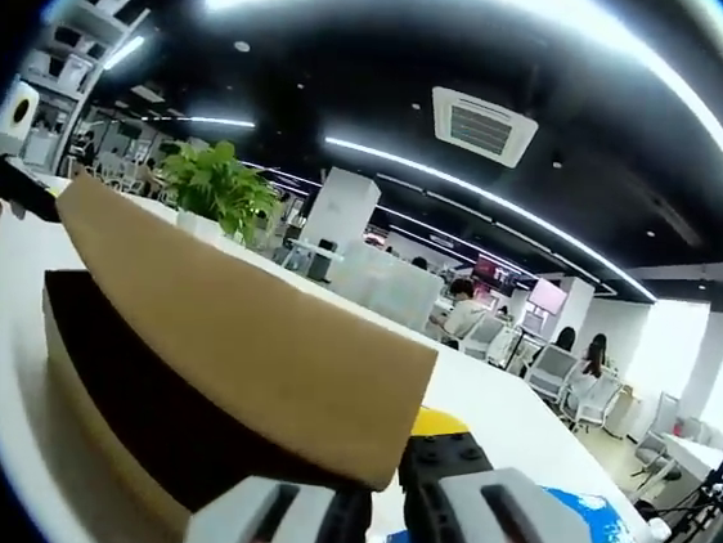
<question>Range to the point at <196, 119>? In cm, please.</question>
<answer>Estimated at 420.5 centimetres.</answer>
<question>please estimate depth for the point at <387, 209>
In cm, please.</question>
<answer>466.3 centimetres from the camera.</answer>
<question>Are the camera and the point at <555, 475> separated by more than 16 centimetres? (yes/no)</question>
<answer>Yes</answer>
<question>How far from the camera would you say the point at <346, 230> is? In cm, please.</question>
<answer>Somewhere near 539.6 centimetres.</answer>
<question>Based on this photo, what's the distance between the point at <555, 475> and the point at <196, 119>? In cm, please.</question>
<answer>Around 652.8 centimetres.</answer>
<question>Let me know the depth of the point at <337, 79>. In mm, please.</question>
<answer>Looks like 2401 millimetres.</answer>
